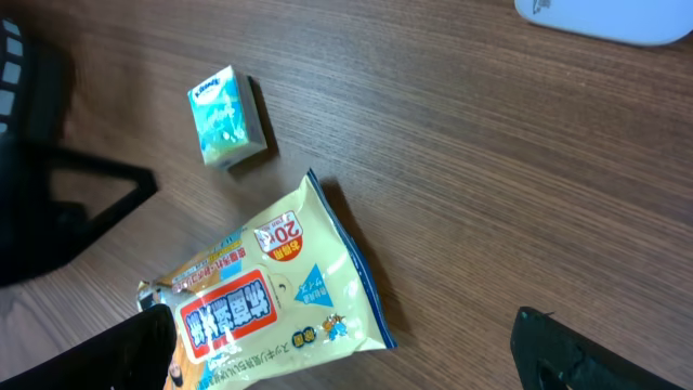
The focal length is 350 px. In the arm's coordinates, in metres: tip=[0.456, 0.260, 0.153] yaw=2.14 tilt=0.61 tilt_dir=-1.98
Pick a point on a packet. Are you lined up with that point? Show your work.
Packet: at (271, 298)
Where the gripper would land if lowered vertically: (428, 258)
Error right in the image ≈ -0.115 m
Error up in the image ≈ -0.033 m
Image right, in the arm's axes = (cos(yaw), sin(yaw)) = (cos(2.14), sin(2.14)) = (-0.539, 0.842)
Image up, in the arm's axes = (-sin(yaw), cos(yaw)) = (-0.842, -0.539)
Move = error right × image right + error up × image up = -0.115 × (-0.539, 0.842) + (-0.033) × (-0.842, -0.539) = (0.090, -0.079) m
New position = tip + move = (0.456, 0.260) + (0.090, -0.079) = (0.546, 0.181) m
Distance to move = √(0.090² + (-0.079)²) = 0.120 m
Lined up (within 0.02 m)? 0.120 ≥ 0.02, so no
